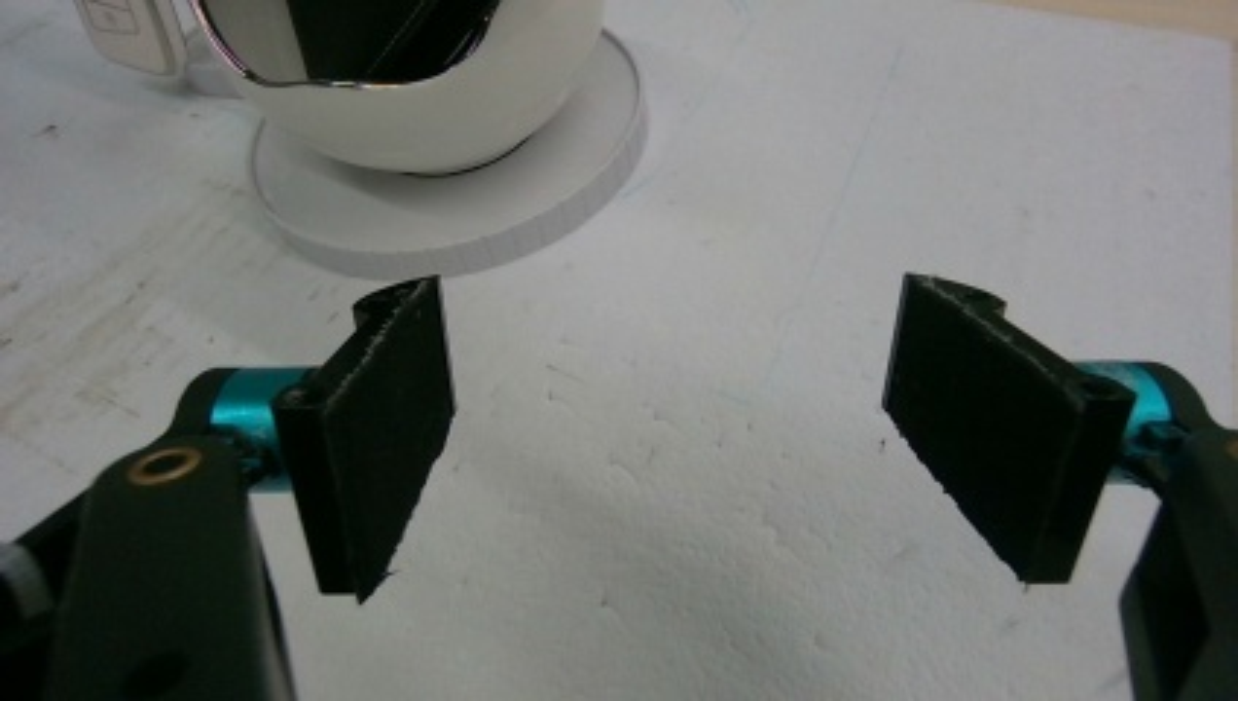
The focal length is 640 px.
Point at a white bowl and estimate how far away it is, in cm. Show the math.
Position in the image: (439, 124)
Edges: (237, 86), (570, 86)
Span in pixels = 570 - 237 = 333 px
True span ≈ 10.4 cm
Distance from the camera = focal length * true span / span in pixels = 640 * 10.4 / 333 = 20.0 cm
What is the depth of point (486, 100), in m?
0.20
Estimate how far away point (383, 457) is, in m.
0.09
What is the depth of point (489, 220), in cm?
22.8
